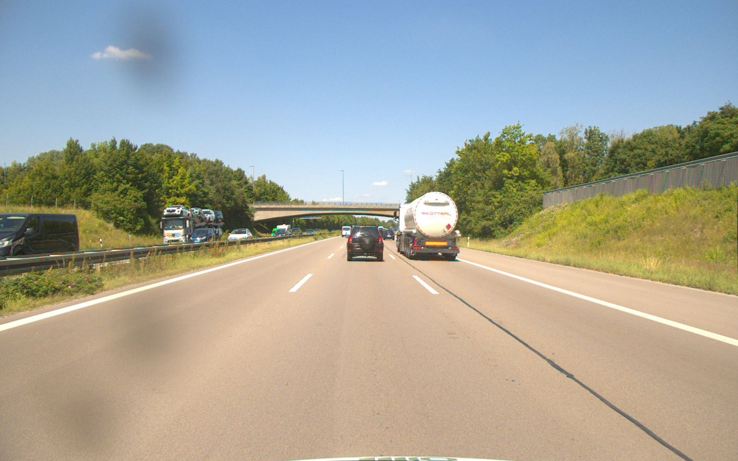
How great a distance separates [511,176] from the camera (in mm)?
69422

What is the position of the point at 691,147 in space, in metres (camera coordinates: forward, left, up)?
(69.54, -35.43, 8.45)

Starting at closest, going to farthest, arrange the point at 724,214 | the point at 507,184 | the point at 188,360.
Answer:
the point at 188,360
the point at 724,214
the point at 507,184

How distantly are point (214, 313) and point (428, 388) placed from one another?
19.9ft

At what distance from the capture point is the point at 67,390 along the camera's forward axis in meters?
5.78

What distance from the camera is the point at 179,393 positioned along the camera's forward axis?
5729mm

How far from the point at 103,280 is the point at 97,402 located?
11.4 meters

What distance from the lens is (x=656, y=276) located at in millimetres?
21669

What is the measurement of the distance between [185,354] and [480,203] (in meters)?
63.6

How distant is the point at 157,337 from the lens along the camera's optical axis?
8.71 m

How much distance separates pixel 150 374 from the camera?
6.44 meters

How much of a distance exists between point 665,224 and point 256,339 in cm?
2956

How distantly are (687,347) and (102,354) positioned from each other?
7.60m

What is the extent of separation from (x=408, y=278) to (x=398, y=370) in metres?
12.9

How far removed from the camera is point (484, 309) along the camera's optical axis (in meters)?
12.2

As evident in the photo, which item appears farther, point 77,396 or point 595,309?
point 595,309

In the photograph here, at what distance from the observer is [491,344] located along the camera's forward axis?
27.8ft

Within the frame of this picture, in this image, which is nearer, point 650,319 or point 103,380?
point 103,380

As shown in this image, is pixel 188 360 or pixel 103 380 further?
pixel 188 360

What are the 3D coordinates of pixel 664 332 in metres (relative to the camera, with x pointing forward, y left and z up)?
(9.67, -4.50, -1.57)

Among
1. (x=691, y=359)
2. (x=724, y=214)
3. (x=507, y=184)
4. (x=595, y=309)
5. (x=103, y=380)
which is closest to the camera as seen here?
(x=103, y=380)

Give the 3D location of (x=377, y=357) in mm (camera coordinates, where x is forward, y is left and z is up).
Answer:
(7423, -25, -1491)

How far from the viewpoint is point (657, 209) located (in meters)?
36.1
